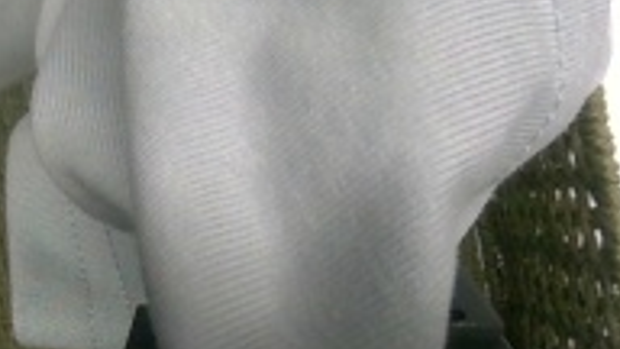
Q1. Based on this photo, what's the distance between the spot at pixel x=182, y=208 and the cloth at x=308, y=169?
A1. Straight line: 0.014 m.

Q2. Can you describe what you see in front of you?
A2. A pale grey, finely ribbed piece of fabric with visible stitching hangs in folds and fills most of my view. Behind it is a brownish-green, woven-looking surface with light showing through gaps. Dark parts, probably of my gripper, show at the bottom edge on either side of the fabric.

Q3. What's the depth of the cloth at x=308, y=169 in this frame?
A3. The cloth at x=308, y=169 sits about 0.074 m away.

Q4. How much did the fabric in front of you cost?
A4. Can't tell from the photo.

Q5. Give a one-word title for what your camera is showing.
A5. Fabric

